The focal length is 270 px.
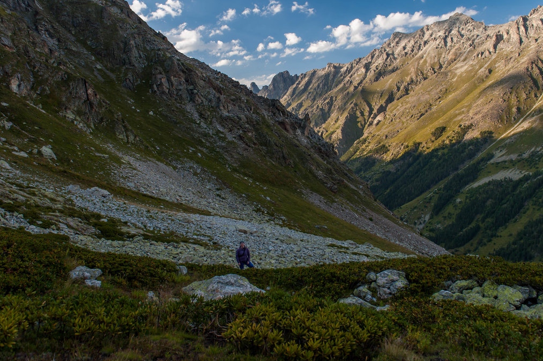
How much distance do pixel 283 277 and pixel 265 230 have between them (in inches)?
847

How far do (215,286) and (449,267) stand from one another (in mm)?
12878

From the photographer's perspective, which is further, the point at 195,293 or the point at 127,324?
the point at 195,293

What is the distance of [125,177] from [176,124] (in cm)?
3549

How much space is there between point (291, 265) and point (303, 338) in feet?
58.9

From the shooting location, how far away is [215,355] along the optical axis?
7.06 m

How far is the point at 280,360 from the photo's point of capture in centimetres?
666

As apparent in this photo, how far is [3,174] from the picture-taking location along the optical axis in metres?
27.2

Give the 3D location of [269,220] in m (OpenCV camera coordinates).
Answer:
(-0.19, 7.26, 49.23)

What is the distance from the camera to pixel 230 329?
7557 mm

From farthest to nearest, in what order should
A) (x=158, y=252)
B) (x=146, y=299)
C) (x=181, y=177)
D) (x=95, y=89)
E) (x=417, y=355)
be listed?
(x=95, y=89) → (x=181, y=177) → (x=158, y=252) → (x=146, y=299) → (x=417, y=355)

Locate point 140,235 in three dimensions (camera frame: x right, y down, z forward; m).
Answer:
(-10.52, 4.51, 23.00)

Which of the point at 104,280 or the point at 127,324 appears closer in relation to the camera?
the point at 127,324

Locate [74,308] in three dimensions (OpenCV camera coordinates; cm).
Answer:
(-526, 345, 772)

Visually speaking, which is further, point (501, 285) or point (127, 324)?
point (501, 285)

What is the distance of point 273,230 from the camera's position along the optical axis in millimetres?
38795

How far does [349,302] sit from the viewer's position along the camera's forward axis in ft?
38.1

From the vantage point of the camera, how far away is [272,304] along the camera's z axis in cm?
871

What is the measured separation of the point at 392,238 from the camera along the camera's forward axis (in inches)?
2717

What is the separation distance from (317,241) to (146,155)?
38.5 metres

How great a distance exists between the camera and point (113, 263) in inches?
550

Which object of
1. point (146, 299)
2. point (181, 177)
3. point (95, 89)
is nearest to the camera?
point (146, 299)

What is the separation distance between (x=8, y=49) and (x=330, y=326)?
244ft
